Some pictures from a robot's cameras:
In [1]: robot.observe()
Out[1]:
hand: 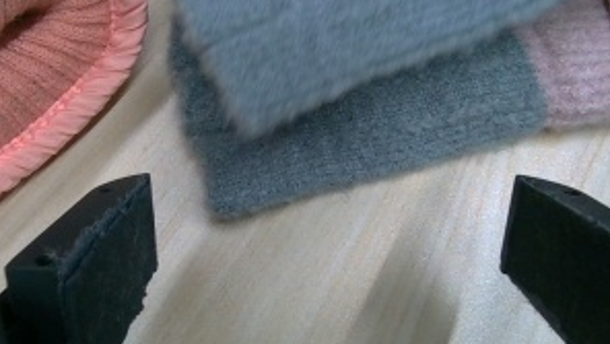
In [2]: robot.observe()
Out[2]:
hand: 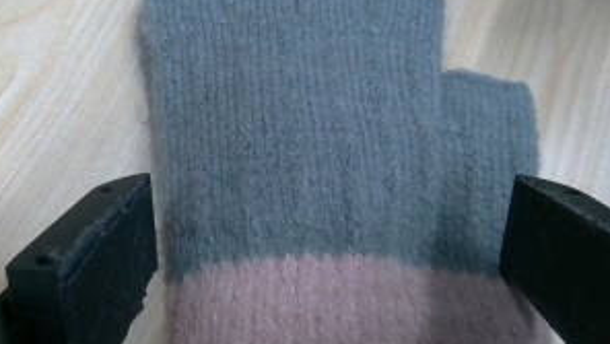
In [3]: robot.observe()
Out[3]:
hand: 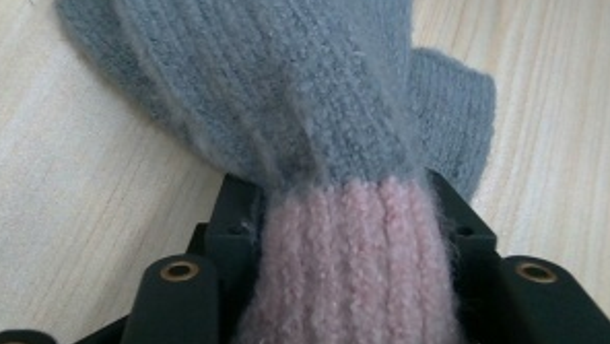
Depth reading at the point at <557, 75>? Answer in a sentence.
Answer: Measured from the camera, the point at <557, 75> is 158 millimetres away.
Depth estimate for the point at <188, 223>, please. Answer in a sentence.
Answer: Measured from the camera, the point at <188, 223> is 110 millimetres away.
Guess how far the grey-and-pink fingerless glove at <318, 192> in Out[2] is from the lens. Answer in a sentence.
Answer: The grey-and-pink fingerless glove at <318, 192> in Out[2] lies at roughly 106 millimetres from the camera.
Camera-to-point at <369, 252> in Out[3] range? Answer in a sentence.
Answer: The point at <369, 252> in Out[3] appears at a camera distance of 72 millimetres.
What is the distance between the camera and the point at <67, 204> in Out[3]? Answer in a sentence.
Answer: The point at <67, 204> in Out[3] lies at roughly 104 millimetres from the camera.
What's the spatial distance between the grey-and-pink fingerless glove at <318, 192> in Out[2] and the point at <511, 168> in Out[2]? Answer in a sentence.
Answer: Between the grey-and-pink fingerless glove at <318, 192> in Out[2] and the point at <511, 168> in Out[2], the distance is 52 millimetres.
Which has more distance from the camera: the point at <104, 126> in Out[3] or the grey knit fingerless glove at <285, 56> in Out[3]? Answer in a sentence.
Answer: Between the grey knit fingerless glove at <285, 56> in Out[3] and the point at <104, 126> in Out[3], the more distant from the lens is the point at <104, 126> in Out[3].
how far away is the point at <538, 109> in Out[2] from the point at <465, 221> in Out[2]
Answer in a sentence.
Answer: Measured point to point, the point at <465, 221> in Out[2] and the point at <538, 109> in Out[2] are 68 millimetres apart.
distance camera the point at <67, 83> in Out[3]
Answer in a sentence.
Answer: In camera coordinates, the point at <67, 83> in Out[3] has a depth of 111 millimetres.
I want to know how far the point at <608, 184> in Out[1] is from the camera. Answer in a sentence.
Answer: The distance from the camera to the point at <608, 184> in Out[1] comes out to 135 millimetres.
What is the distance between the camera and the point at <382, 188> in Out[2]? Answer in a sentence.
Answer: Measured from the camera, the point at <382, 188> in Out[2] is 110 millimetres away.
